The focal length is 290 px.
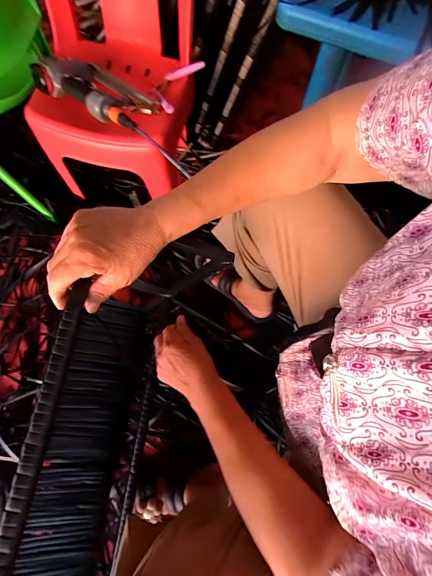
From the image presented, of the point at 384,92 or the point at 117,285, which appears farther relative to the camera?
the point at 117,285

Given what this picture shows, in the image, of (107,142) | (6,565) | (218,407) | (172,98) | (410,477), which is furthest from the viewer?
(172,98)

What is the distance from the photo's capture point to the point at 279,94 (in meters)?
1.018

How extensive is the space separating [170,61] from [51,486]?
104.5 cm

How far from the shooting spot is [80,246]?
26.9 centimetres

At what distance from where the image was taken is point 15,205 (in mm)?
906

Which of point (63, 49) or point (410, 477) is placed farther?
point (63, 49)

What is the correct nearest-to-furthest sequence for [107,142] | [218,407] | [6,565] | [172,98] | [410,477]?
[410,477]
[6,565]
[218,407]
[107,142]
[172,98]

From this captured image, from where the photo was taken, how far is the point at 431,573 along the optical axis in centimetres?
13.8

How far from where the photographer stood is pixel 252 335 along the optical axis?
79.3 centimetres

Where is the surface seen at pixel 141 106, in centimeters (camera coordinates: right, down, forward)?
(-16.1, -39.3, 62.1)

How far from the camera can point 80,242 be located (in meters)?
0.270

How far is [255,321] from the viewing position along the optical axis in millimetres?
809

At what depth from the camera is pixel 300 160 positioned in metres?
0.301

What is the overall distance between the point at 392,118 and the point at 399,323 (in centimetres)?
17.2

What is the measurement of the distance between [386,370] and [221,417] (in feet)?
0.804

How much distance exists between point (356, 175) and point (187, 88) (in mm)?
603

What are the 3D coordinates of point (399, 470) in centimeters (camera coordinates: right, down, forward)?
(9.9, 9.8, 15.4)

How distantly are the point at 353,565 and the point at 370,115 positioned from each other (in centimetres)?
34.8

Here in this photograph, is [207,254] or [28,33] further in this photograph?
[28,33]

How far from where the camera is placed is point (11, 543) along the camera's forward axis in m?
0.232

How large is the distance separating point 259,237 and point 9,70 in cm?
73.1

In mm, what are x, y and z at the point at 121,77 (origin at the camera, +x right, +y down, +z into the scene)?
(-239, -536, 728)
